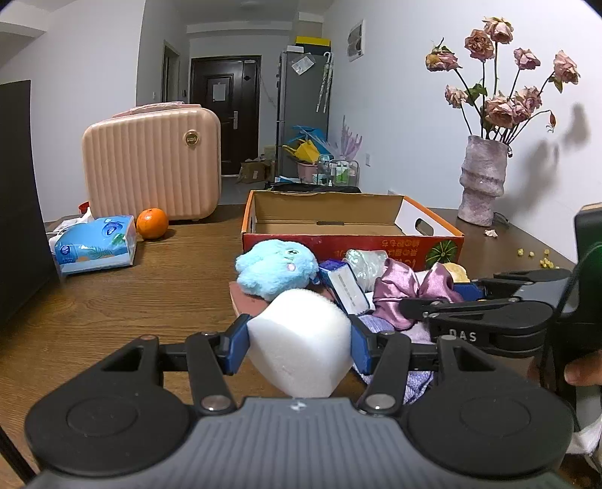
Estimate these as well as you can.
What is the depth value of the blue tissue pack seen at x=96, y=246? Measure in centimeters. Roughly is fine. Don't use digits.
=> Thirty-four centimetres.
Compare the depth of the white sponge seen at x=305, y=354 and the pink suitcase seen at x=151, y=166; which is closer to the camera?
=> The white sponge.
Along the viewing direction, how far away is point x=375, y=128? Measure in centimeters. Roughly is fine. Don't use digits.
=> One hundred seventy-seven centimetres.
